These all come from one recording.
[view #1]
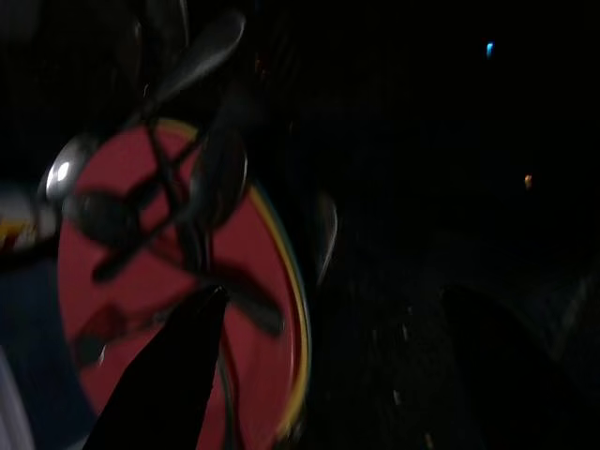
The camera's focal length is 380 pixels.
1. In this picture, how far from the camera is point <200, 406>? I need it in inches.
3.2
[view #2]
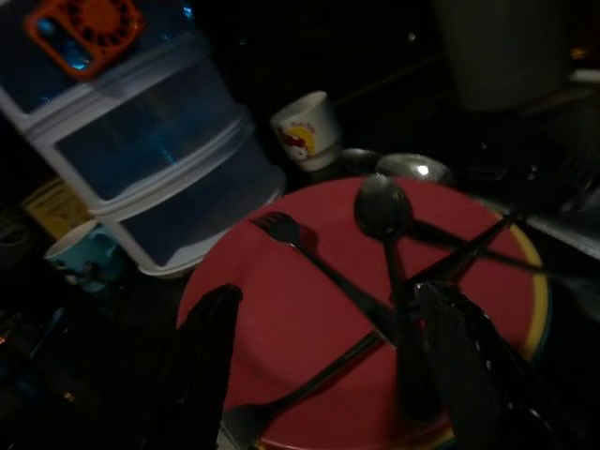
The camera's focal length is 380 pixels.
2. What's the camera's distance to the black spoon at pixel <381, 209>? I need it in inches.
11.6
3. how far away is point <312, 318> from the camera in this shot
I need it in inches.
10.0
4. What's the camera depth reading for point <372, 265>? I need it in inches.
10.7
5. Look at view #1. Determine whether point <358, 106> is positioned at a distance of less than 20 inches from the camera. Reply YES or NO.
YES.
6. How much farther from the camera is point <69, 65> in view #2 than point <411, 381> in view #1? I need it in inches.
5.6
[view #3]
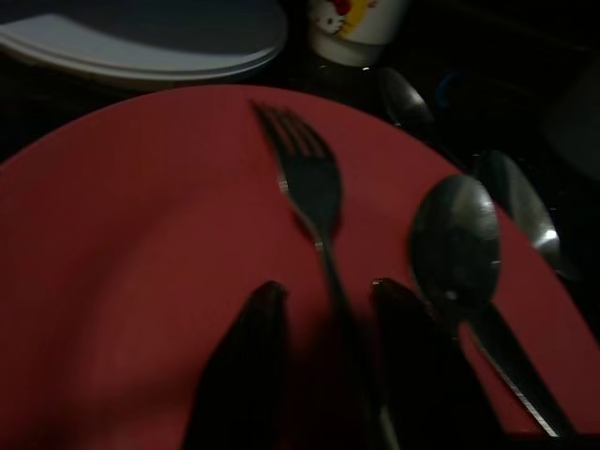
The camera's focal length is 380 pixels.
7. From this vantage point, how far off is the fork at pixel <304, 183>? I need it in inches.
5.3
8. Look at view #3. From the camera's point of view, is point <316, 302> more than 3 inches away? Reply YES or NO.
YES.
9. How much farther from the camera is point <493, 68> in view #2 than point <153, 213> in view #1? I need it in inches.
6.9
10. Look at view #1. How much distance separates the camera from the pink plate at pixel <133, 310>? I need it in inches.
9.8
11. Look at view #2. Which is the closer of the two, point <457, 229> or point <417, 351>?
point <417, 351>
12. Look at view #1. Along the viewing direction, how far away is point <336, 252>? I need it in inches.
7.3
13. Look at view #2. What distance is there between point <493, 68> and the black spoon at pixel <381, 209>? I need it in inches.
9.3
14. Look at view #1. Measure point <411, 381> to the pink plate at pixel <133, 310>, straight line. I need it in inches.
7.0
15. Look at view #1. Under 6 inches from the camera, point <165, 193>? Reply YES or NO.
NO.
